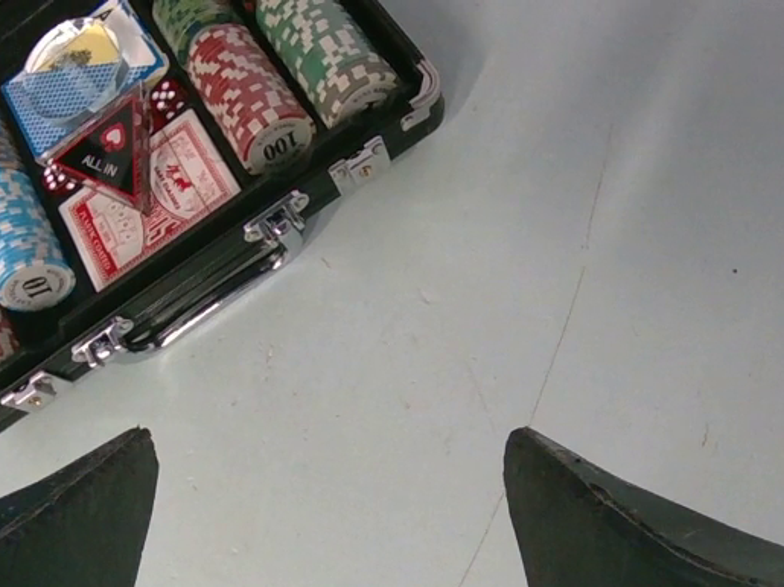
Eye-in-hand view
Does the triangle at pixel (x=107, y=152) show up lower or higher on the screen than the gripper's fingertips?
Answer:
Higher.
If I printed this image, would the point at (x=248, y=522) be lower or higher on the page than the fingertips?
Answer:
Lower.
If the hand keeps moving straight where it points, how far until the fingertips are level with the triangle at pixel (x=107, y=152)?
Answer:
21.6cm.
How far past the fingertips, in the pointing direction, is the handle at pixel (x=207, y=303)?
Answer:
15.7cm.
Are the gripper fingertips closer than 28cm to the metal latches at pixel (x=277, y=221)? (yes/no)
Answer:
Yes.
